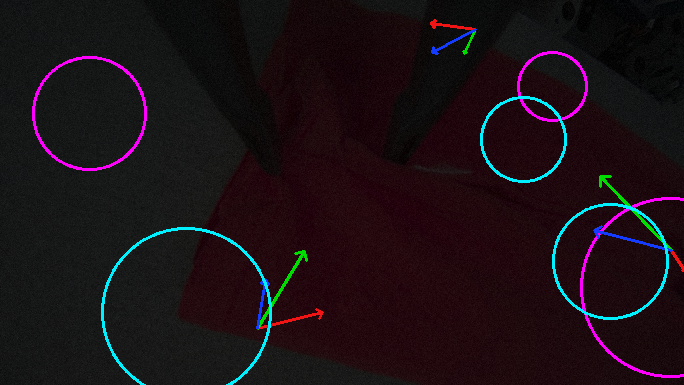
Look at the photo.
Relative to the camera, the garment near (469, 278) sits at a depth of 11.4 centimetres.
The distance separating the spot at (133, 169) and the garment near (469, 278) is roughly 14.8 centimetres.
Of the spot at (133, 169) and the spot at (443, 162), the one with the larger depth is the spot at (443, 162).
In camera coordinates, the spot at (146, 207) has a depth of 10.4 centimetres.
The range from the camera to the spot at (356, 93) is 11.6 centimetres.
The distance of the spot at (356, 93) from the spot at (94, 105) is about 10.7 centimetres.
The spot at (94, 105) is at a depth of 10.0 centimetres.
